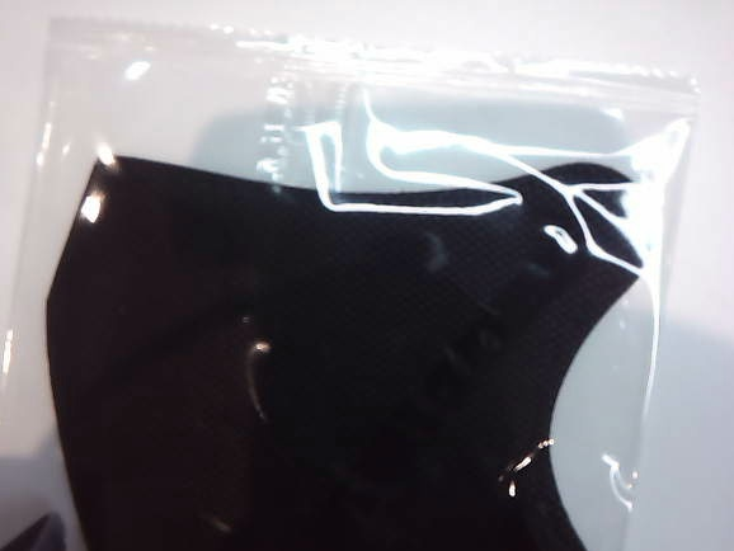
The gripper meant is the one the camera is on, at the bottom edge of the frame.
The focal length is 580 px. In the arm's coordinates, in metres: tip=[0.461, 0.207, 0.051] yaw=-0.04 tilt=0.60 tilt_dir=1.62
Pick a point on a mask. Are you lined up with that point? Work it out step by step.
Mask: pixel (311, 420)
Spot straight below the gripper: (291, 521)
Gap right in the image ≈ 0.003 m
Gap up in the image ≈ 0.017 m
Image right, in the arm's axes = (cos(yaw), sin(yaw)) = (cos(-0.04), sin(-0.04)) = (0.999, -0.040)
Image up, in the arm's axes = (-sin(yaw), cos(yaw)) = (0.040, 0.999)
Move = gap right · image right + gap up · image up = 0.003 · (0.999, -0.040) + 0.017 · (0.040, 0.999) = (0.004, 0.017) m
Target = tip + move = (0.461, 0.207) + (0.004, 0.017) = (0.465, 0.224) m
Distance to move = √(0.004² + 0.017²) = 0.017 m
Lined up (within 0.02 m)? 0.017 < 0.02, so yes
